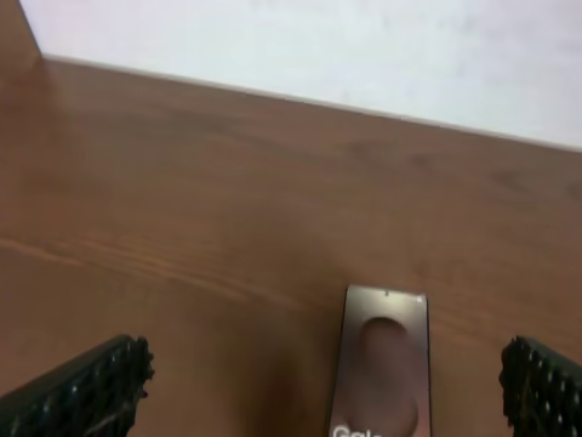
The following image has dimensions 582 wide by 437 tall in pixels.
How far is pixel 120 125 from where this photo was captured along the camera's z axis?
1.746ft

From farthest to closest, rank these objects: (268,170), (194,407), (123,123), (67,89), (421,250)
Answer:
(67,89), (123,123), (268,170), (421,250), (194,407)

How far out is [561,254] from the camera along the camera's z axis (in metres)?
0.402

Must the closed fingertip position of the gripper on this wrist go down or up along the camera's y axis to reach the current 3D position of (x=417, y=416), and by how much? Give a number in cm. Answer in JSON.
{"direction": "down", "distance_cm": 11.4}

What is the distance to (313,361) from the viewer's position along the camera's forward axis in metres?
0.322

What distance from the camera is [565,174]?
1.621ft

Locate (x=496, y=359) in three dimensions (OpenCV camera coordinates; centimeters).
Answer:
(17.7, 12.2, 32.3)

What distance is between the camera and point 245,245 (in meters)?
0.402

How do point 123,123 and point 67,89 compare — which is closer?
point 123,123

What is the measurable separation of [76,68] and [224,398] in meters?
0.560

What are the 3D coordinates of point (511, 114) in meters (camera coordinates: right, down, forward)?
(0.311, -0.147, 0.528)

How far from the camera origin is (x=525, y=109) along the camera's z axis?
0.519 meters

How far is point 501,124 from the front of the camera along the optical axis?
0.541m

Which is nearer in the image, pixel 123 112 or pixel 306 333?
pixel 306 333

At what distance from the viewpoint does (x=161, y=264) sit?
38.5 centimetres

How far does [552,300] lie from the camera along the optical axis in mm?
362

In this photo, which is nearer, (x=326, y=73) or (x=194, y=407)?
(x=194, y=407)

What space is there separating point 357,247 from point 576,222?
273 millimetres

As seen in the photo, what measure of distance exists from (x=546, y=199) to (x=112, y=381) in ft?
1.695

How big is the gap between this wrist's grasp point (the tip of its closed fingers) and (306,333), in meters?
0.252

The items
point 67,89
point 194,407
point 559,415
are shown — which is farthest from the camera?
point 67,89

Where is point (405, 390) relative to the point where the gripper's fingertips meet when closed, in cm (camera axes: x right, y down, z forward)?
(8.1, 10.0, 20.3)

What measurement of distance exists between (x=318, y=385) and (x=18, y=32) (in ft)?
2.138

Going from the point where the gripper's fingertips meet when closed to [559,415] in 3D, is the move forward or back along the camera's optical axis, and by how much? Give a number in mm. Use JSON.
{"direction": "back", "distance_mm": 21}

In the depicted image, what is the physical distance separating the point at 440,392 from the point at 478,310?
0.302 feet

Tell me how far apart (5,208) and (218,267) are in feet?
0.773

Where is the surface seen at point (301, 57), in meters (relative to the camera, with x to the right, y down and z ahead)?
(0.015, -0.222, 0.543)
